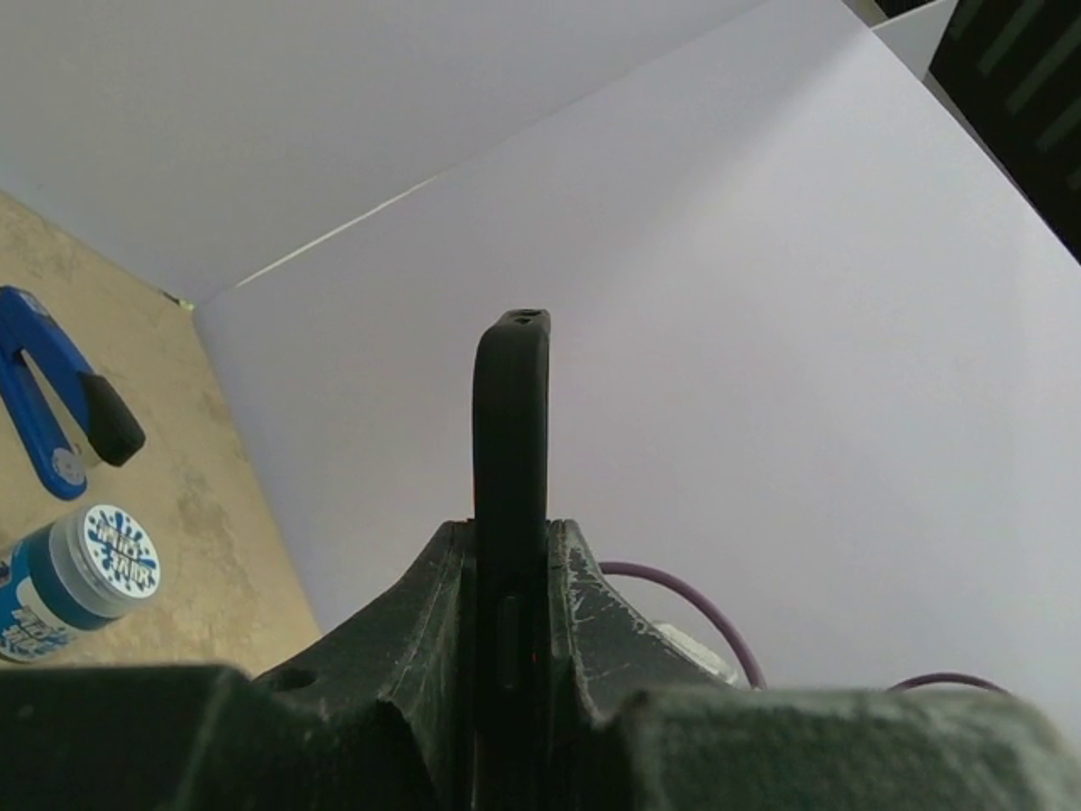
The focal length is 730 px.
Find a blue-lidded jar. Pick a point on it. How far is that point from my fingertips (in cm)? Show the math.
Where the fingertips would meet: pixel (514, 535), depth ≈ 14.8 cm
Blue-lidded jar: pixel (71, 578), depth ≈ 36.7 cm
Ahead = object depth − fingertip depth = 36.7 − 14.8 = 21.9 cm
Right of the fingertips ≈ -23.8 cm
Down from the fingertips ≈ 6.0 cm
Straight-line distance = √(ahead² + right² + down²) = √(21.9² + (-23.8)² + 6.0²) = 32.9 cm
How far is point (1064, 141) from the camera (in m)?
2.77
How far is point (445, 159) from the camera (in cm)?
89.8
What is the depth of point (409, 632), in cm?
8.6
